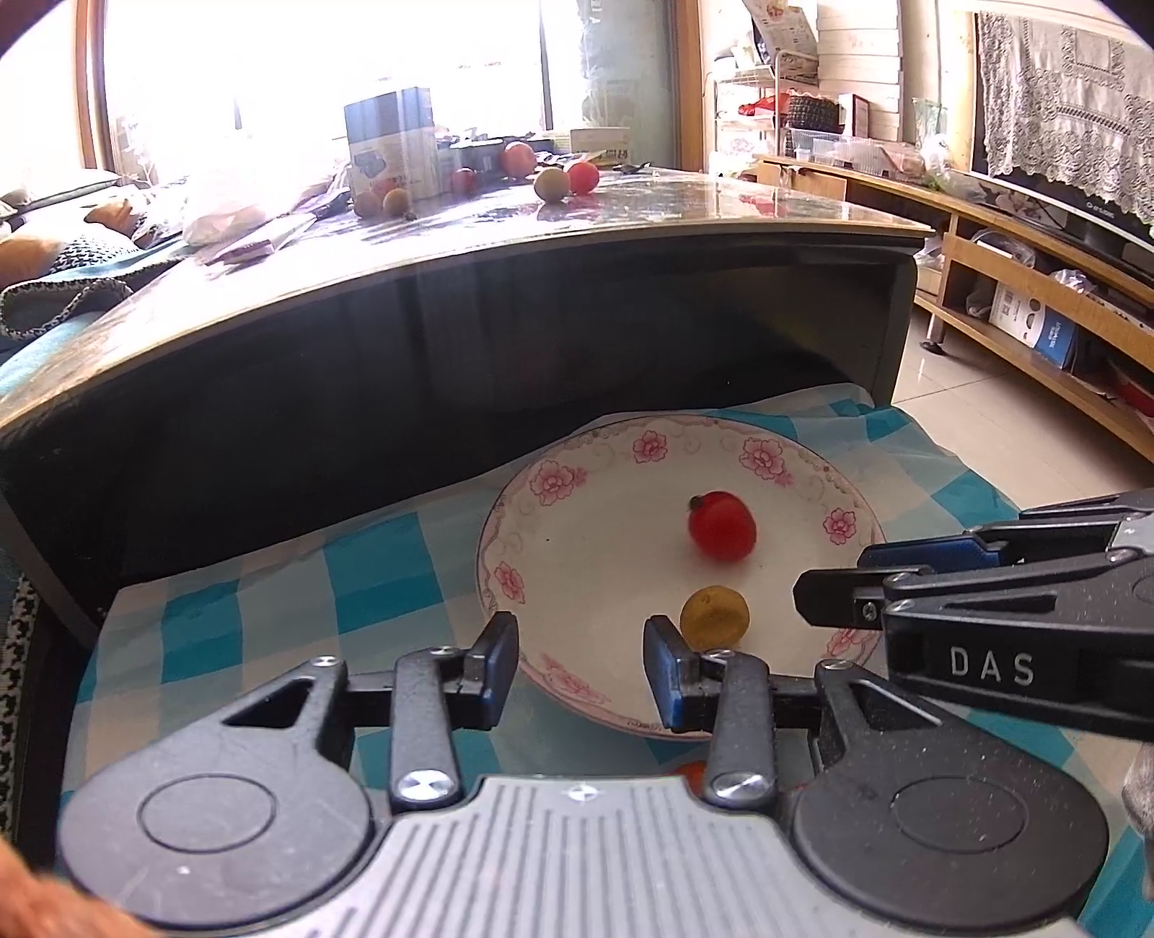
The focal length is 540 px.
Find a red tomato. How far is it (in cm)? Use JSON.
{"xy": [722, 525], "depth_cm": 22.8}
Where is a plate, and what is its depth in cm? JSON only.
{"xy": [505, 578], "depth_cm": 22.3}
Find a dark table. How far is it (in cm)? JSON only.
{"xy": [505, 289], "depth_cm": 22.3}
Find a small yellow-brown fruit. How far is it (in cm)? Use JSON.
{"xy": [715, 617], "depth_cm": 19.6}
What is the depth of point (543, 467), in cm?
26.5
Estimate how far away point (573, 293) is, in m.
0.239
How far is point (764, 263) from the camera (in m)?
0.261
